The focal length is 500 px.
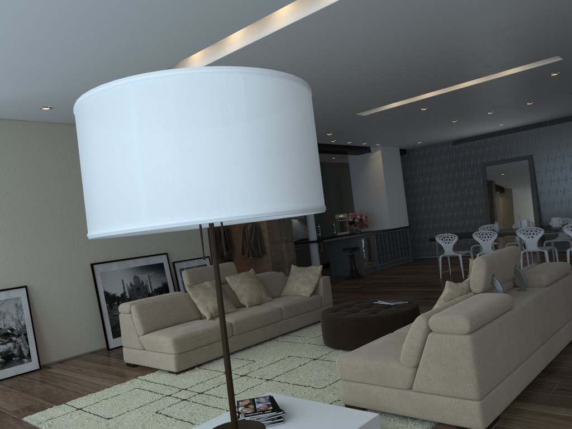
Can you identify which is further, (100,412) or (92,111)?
(100,412)

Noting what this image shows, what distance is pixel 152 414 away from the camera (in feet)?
12.4

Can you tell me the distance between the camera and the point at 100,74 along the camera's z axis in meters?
4.80

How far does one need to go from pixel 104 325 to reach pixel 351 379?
162 inches

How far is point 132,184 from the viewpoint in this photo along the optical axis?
1.18 metres

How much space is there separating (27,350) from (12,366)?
0.22 m

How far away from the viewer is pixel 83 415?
395 cm

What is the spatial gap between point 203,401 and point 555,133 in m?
10.5

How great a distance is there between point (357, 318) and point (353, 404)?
1.50 meters

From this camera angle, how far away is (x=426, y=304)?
22.6 feet

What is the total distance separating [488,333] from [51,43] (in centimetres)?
385

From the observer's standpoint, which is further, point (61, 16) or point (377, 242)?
point (377, 242)

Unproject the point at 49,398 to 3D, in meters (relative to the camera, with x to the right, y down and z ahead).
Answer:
(-2.19, 1.70, 4.59)

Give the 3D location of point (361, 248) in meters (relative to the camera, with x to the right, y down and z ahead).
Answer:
(1.71, 0.78, 11.24)

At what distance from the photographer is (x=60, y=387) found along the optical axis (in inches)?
194

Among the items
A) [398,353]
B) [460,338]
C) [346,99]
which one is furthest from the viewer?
[346,99]

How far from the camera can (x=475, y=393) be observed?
9.19ft

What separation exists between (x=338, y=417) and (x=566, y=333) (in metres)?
2.42

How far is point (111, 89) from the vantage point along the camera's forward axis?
120 cm

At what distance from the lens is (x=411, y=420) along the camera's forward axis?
3107mm

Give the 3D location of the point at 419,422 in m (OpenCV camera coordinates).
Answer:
(0.83, 1.29, 3.07)

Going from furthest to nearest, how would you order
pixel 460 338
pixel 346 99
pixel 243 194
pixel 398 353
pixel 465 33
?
pixel 346 99
pixel 465 33
pixel 398 353
pixel 460 338
pixel 243 194

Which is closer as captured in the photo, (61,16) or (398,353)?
(398,353)
